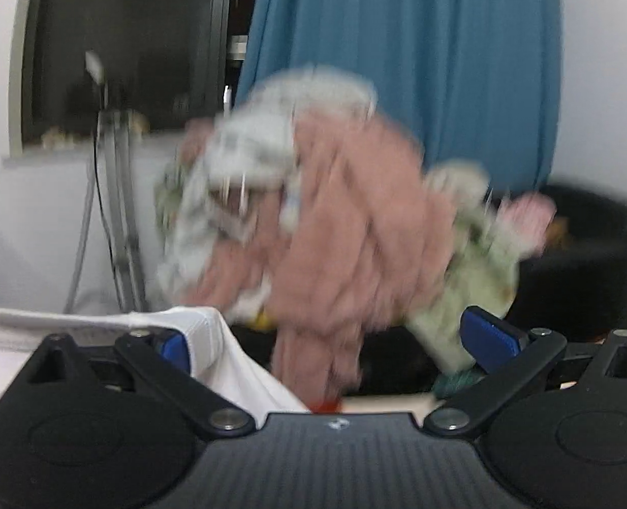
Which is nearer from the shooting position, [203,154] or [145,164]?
[203,154]

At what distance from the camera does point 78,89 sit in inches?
48.01

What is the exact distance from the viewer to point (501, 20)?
1229mm

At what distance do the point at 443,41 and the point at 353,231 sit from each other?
3.153 ft

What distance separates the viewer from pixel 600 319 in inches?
39.04

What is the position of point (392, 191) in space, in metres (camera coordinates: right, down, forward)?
(0.190, -0.151, 0.893)

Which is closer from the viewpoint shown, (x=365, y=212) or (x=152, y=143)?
(x=365, y=212)

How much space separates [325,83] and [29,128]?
49.78 inches

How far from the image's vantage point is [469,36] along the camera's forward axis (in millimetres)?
1262

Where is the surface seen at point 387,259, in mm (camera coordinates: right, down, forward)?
(174, 12, 884)

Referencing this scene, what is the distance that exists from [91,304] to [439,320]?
4.336ft

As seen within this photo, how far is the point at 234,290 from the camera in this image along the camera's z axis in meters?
0.906

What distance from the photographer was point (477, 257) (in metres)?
1.018

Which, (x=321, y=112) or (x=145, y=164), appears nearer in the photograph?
(x=321, y=112)

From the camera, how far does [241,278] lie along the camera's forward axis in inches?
36.04

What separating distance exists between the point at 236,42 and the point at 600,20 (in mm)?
1558

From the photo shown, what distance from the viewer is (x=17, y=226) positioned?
1238 mm

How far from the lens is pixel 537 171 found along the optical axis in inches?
60.79

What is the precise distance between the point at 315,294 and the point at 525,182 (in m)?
1.309

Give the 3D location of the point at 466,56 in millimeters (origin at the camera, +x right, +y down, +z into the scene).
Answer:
(617, -801, 1291)

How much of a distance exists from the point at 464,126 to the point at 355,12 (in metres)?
0.635

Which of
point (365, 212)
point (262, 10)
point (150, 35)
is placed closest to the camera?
point (365, 212)

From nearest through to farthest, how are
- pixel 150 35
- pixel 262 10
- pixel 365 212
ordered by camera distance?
pixel 365 212 → pixel 262 10 → pixel 150 35
